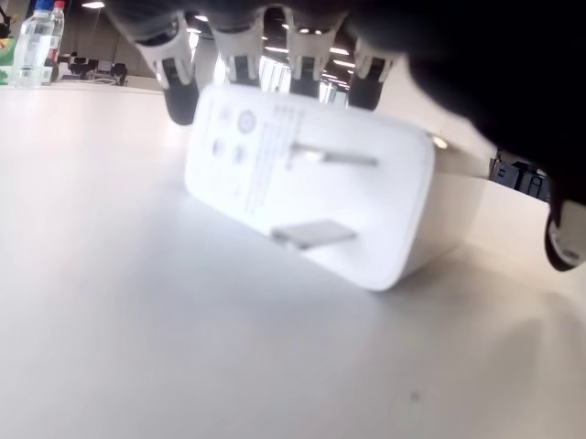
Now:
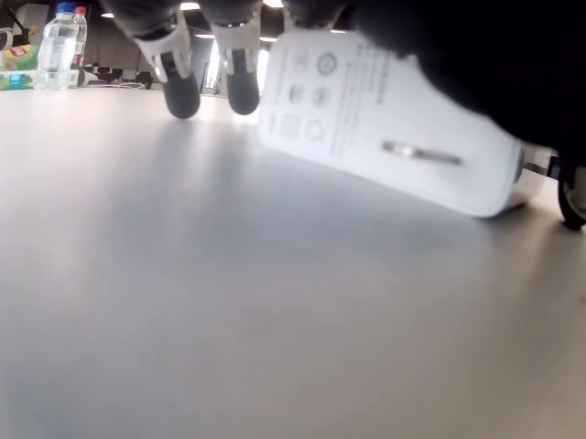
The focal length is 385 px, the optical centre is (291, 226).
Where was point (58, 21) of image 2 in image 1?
[35, 19]
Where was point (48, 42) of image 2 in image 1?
[24, 39]
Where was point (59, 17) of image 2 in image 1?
[36, 15]
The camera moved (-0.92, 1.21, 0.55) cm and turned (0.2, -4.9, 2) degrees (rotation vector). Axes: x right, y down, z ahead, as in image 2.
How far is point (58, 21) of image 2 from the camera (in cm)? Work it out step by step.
Same point in image 1: (35, 19)
Lens distortion: too large to triangulate
Depth ~ 41.3 cm
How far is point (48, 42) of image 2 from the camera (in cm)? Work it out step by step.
Same point in image 1: (24, 39)
Lens distortion: too large to triangulate
Depth ~ 41.7 cm
